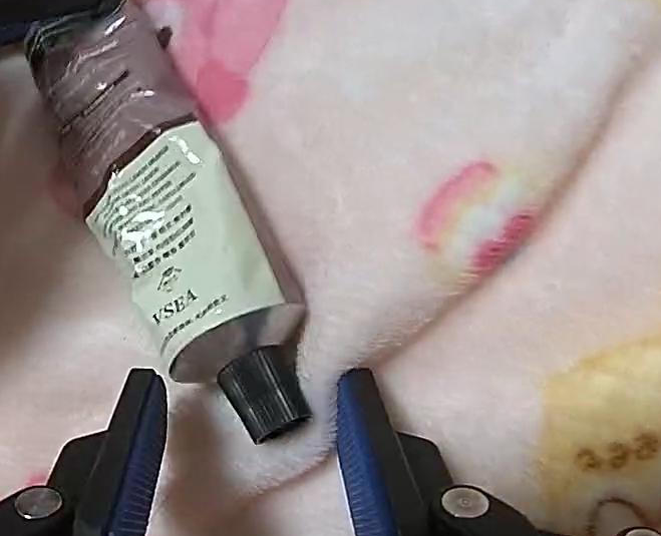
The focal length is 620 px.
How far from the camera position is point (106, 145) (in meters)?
0.118

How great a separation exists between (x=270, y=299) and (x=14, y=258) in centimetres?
6.6

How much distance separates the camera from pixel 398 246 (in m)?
0.111

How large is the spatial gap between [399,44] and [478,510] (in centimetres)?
8.6

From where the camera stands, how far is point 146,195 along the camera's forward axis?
11.5 centimetres

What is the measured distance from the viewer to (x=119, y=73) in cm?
12.3

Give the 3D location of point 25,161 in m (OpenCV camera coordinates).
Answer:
(-0.073, -0.025, 0.135)

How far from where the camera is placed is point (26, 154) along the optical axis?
0.444 feet

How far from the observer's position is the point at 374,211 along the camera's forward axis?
0.372ft

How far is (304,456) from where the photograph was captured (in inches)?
4.56

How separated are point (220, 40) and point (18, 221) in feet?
0.209

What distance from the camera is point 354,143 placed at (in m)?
0.117

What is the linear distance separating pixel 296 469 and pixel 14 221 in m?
0.086

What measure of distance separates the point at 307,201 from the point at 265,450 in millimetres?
49

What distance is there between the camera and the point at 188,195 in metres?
0.114

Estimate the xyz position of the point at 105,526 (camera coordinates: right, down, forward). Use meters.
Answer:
(-0.029, 0.036, 0.075)

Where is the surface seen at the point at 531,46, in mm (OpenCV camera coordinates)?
(40, -42, 111)

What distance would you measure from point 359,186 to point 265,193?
0.019 m
